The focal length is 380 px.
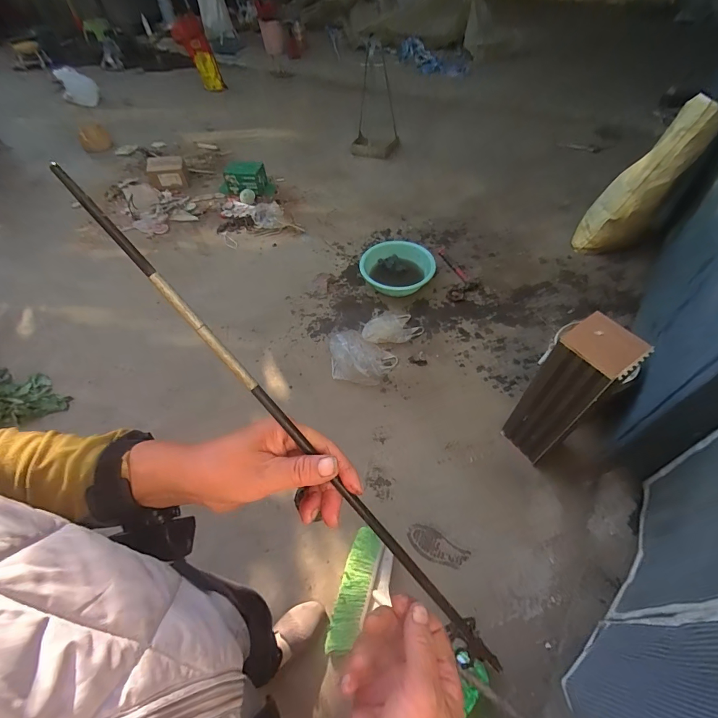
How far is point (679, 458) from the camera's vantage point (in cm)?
100.3

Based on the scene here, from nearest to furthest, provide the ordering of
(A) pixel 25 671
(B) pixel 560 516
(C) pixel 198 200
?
(A) pixel 25 671
(B) pixel 560 516
(C) pixel 198 200

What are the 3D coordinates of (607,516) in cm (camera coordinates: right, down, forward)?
(76.1, 48.2, 116.1)

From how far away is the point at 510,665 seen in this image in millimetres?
996

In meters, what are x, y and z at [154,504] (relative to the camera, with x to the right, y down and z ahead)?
(-0.165, 0.117, 0.305)

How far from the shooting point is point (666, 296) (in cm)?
143.7

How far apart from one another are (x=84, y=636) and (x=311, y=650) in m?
1.022

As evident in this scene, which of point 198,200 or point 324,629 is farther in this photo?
point 198,200

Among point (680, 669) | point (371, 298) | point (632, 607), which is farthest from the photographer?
point (371, 298)

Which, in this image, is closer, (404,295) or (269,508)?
(269,508)

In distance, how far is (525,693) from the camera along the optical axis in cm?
94.6

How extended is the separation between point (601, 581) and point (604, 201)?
1.748 meters

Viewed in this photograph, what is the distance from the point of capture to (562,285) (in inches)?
74.60

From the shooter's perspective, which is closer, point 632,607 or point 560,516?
point 632,607

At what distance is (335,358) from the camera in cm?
152.9

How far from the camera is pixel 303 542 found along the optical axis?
3.896 ft

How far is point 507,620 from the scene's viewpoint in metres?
1.037

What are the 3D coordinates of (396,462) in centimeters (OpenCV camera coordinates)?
(13.2, 36.5, 133.6)

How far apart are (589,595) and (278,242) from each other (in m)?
2.115

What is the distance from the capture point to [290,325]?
5.877 ft

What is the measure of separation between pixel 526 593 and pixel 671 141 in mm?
1915

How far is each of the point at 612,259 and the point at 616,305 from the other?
0.344 m

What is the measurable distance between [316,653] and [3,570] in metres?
1.050
